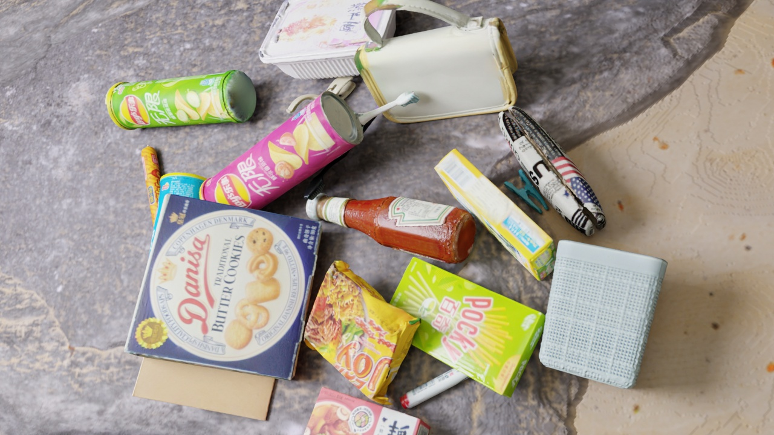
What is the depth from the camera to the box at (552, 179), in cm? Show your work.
Edge pixels: (500, 112), (600, 229)
True size across the view ~ 16.0 cm
Apparent size = sqrt((600 - 500)**2 + (229 - 112)**2) = 154 px
Focal length ~ 550 px
Distance from the camera = focal length * true size / apparent size = 550 * 16.0 / 154 = 57.1 cm
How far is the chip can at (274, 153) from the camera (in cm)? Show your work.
Edge pixels: (212, 202), (345, 101)
True size across the view ~ 19.8 cm
Apparent size = sqrt((345 - 212)**2 + (202 - 101)**2) = 167 px
Distance from the camera = focal length * true size / apparent size = 550 * 19.8 / 167 = 65.2 cm
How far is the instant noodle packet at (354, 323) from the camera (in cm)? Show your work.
Edge pixels: (336, 260), (389, 404)
True size across the view ~ 15.9 cm
Apparent size = sqrt((389 - 336)**2 + (404 - 260)**2) = 153 px
Distance from the camera = focal length * true size / apparent size = 550 * 15.9 / 153 = 57.2 cm
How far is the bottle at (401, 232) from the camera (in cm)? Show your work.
Edge pixels: (310, 198), (474, 241)
True size across the view ~ 19.1 cm
Apparent size = sqrt((474 - 310)**2 + (241 - 198)**2) = 170 px
Distance from the camera = focal length * true size / apparent size = 550 * 19.1 / 170 = 61.8 cm
